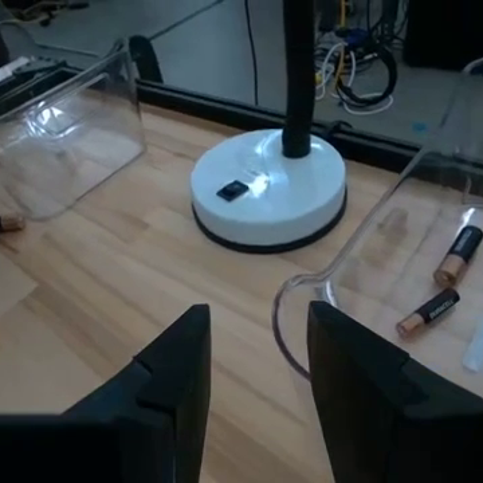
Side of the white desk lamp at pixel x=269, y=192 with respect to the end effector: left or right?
right
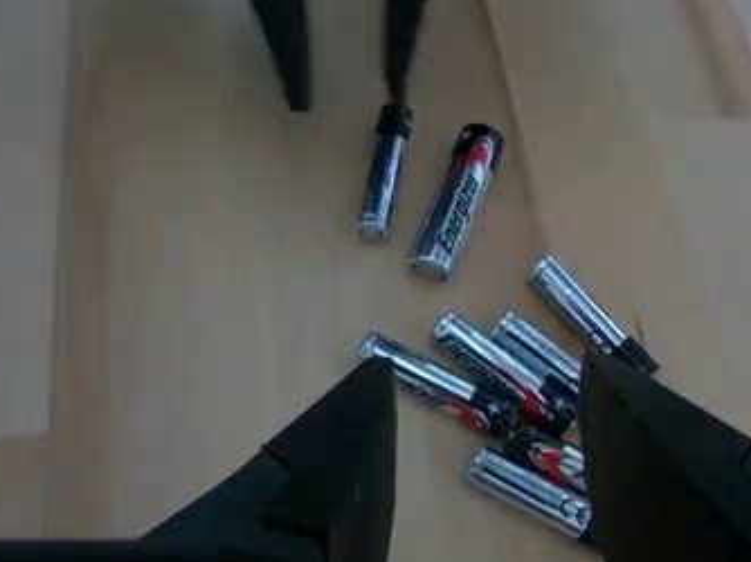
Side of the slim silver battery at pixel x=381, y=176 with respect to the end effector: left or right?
left
